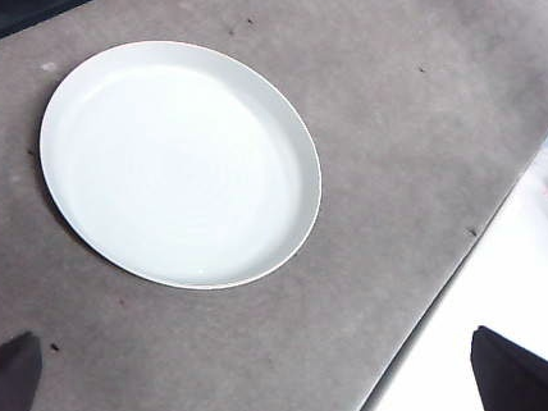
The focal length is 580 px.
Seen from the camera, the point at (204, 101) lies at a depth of 0.423 m.
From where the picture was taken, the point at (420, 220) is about 0.454 m away.
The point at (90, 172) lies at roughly 0.363 m from the camera.
